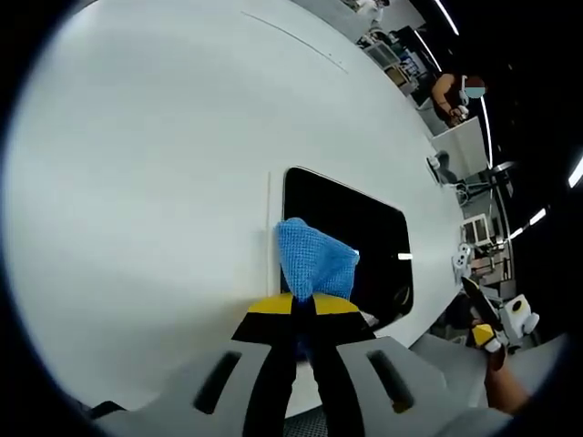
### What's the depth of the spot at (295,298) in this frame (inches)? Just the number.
4.3

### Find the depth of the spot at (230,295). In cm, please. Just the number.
11.4

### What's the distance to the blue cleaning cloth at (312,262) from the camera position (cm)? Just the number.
12.2

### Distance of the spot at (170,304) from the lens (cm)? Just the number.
9.0

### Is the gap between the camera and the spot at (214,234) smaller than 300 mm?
Yes.

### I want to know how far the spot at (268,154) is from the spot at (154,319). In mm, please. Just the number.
157

